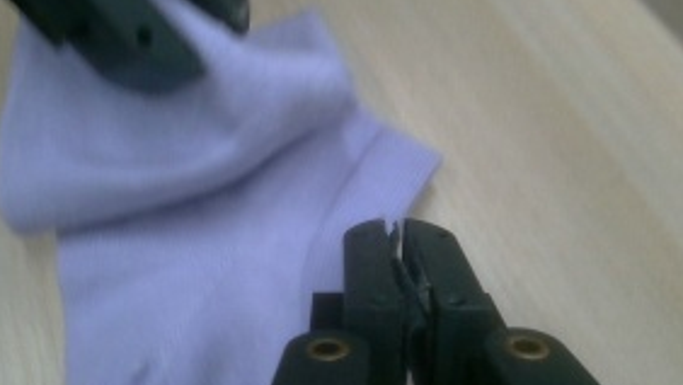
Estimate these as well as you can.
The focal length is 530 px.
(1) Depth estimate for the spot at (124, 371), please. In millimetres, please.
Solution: about 98 mm
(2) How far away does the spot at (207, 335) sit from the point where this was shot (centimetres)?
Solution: about 10.0 cm
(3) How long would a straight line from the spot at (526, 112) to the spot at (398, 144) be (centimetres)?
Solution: about 3.7 cm
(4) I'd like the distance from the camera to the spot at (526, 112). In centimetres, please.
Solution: about 14.6 cm
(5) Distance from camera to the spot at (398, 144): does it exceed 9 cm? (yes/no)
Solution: yes
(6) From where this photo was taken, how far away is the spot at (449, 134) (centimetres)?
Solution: about 14.4 cm
